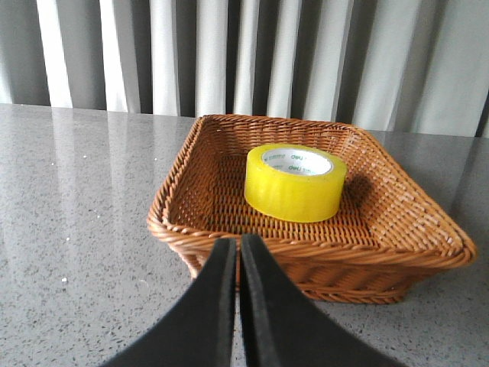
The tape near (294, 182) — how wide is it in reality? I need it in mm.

107

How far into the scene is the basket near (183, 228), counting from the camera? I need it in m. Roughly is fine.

0.27

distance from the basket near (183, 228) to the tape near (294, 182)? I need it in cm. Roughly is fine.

15

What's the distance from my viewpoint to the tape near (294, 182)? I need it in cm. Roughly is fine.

38

